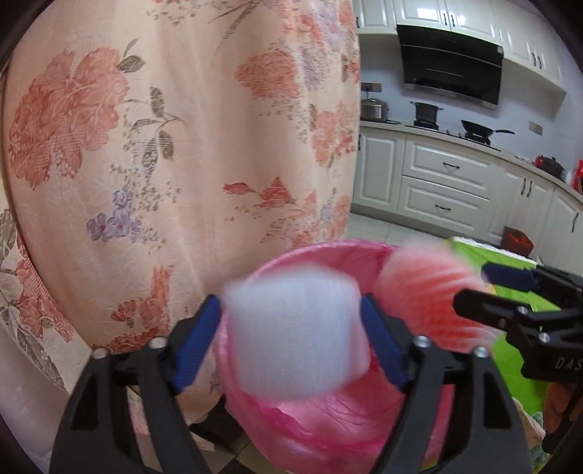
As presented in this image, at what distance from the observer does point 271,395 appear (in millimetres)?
109

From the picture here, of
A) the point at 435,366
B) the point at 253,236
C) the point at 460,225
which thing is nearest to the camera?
the point at 435,366

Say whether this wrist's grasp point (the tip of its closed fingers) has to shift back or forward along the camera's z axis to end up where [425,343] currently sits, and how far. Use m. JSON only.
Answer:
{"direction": "back", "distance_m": 0.062}

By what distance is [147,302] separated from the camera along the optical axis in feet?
0.514

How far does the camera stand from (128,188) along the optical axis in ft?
0.431

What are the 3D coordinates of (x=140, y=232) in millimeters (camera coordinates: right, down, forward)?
(-120, -7, 152)

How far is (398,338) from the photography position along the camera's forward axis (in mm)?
76

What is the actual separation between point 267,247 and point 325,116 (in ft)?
0.867

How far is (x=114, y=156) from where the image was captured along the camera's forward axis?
0.366ft

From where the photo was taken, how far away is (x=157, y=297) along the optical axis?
0.557 feet

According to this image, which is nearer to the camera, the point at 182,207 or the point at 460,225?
the point at 182,207

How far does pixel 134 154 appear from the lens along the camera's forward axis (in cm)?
13.4

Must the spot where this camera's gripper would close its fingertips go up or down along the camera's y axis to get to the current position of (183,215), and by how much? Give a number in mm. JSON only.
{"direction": "up", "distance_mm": 60}

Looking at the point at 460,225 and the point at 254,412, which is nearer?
the point at 254,412

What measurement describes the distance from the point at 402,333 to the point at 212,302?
0.298ft

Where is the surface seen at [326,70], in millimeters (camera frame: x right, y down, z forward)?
(67, -316, 328)

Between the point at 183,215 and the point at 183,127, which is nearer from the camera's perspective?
the point at 183,127

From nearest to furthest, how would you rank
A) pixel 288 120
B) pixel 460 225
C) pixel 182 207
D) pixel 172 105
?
pixel 172 105 < pixel 182 207 < pixel 288 120 < pixel 460 225

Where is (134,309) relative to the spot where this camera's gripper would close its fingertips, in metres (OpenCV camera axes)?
(-0.126, 0.021, 0.014)

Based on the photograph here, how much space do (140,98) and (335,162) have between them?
0.404 m

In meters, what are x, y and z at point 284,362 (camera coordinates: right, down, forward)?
(-0.004, 0.067, 0.111)

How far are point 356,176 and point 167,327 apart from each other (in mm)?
1755

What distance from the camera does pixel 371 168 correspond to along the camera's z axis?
159.1 cm

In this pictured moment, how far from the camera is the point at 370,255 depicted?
0.863 ft

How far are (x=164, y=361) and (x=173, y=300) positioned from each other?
0.506 ft

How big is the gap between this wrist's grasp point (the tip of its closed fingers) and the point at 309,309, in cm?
1.7

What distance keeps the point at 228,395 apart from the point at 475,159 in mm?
1758
